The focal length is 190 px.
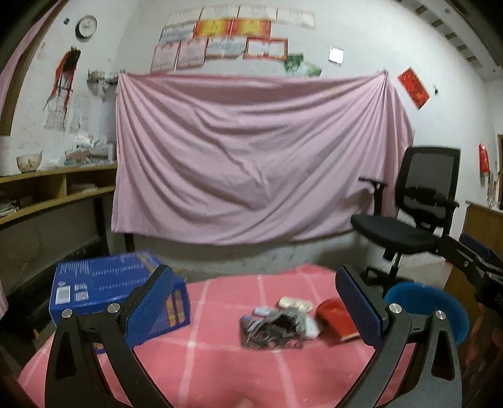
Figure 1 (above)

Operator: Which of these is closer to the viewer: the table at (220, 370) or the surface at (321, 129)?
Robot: the table at (220, 370)
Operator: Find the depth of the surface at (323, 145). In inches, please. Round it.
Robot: around 40 inches
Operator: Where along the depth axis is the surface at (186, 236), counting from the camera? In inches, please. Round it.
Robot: around 43 inches
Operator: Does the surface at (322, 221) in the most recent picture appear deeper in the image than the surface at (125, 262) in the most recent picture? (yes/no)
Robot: yes
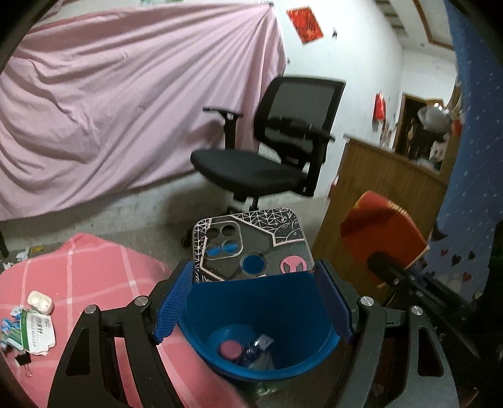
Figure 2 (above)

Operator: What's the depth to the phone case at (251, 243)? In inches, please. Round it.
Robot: around 5 inches
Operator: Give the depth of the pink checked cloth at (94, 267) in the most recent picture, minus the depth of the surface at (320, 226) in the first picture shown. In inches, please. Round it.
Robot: -36 inches
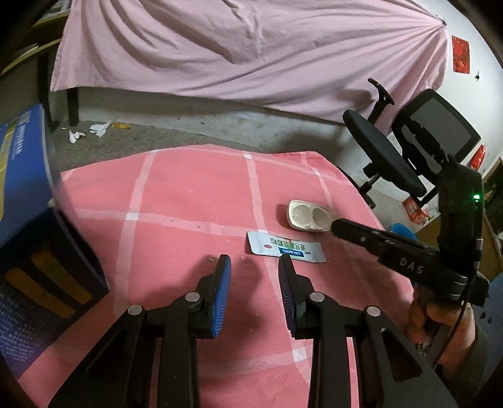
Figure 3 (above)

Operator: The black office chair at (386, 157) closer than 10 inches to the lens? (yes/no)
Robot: no
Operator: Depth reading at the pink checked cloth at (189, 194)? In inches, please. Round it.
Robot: around 6 inches
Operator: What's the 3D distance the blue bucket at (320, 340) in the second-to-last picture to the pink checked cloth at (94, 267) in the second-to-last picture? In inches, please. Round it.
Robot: around 15 inches
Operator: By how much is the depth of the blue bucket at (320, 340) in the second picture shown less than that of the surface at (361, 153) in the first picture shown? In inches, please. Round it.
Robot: 31 inches
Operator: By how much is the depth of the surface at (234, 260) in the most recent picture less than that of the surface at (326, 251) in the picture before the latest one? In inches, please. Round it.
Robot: 23 inches
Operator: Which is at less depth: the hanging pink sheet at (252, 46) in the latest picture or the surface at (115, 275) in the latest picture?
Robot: the surface at (115, 275) in the latest picture
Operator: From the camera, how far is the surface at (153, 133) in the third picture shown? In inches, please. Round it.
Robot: around 34 inches
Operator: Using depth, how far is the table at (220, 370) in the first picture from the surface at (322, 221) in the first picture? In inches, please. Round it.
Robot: around 43 inches
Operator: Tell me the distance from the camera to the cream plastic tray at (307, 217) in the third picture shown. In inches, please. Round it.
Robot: around 7 inches
